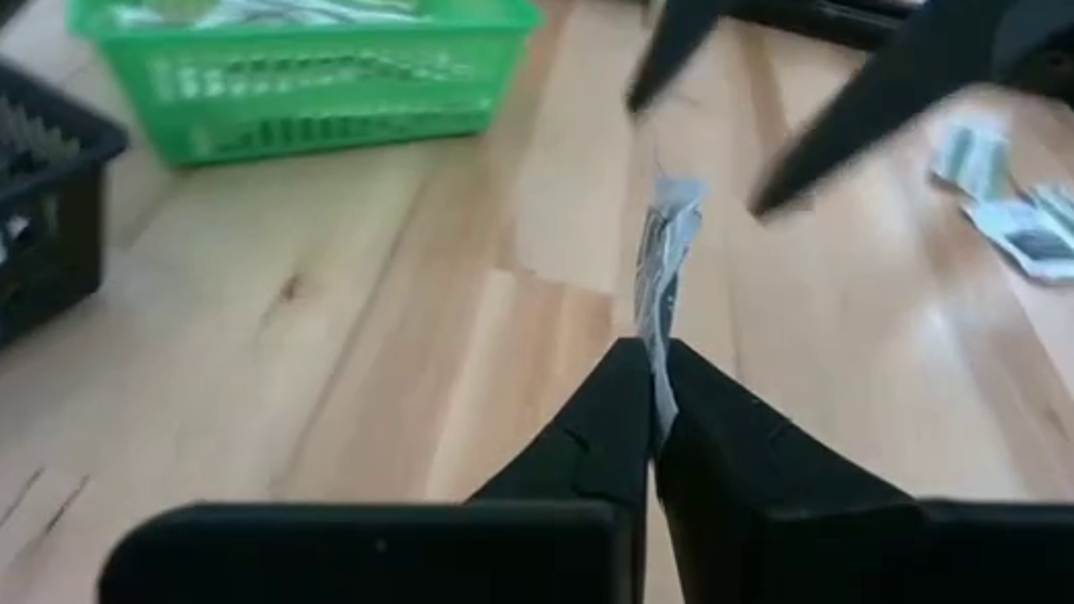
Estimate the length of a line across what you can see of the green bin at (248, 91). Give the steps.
Real size ≈ 14.7 cm
Edge pixels: (74, 32), (530, 32)
Apparent size = 530 - 74 = 456 px
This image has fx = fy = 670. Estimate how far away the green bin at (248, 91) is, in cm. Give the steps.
Depth = focal length * real size / apparent size = 670 * 14.7 / 456 = 21.6 cm
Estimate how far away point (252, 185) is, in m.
0.242
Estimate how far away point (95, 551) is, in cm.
14.4
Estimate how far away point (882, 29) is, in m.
0.469
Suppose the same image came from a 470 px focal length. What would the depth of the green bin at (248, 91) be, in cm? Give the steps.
Depth = focal length * real size / apparent size = 470 * 14.7 / 456 = 15.2 cm
